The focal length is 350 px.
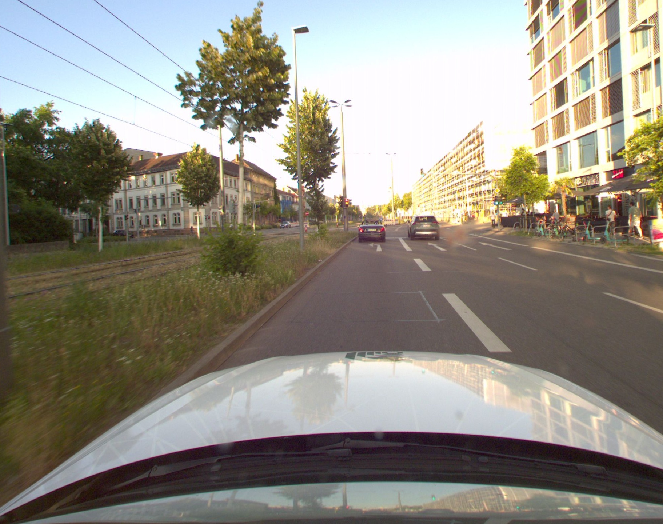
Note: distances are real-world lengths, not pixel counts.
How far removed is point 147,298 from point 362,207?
57.4 metres

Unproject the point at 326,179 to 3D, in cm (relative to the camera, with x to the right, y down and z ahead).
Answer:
(-22, -417, 1775)

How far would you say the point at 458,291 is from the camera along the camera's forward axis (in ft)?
23.2

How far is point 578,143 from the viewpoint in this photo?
30.6m

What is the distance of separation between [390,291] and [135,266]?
1033 centimetres

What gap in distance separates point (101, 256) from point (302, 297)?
12.8 meters

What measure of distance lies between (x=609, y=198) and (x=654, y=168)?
1874cm

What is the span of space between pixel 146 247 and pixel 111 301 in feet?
51.2

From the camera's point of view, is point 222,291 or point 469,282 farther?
point 469,282

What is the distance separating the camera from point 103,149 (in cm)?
1846

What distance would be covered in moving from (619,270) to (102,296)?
11.6 m

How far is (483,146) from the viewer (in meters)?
73.0

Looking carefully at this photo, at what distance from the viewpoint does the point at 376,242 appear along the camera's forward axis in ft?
69.9

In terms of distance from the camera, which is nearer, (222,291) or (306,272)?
(222,291)

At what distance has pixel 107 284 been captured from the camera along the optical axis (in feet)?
22.1

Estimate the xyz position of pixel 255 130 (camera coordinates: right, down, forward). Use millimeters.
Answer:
(-1683, -2931, 7868)

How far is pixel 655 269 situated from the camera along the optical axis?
348 inches

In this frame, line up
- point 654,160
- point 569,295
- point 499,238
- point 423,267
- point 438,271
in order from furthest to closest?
point 499,238
point 654,160
point 423,267
point 438,271
point 569,295

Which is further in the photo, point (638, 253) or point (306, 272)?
point (638, 253)

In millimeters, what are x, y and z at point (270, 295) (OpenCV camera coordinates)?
(-1060, 558, 6588)

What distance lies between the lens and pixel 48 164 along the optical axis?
1885 inches

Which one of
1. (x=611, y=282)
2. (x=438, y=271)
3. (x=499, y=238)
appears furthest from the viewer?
(x=499, y=238)

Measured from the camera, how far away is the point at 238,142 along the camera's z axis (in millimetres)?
7522
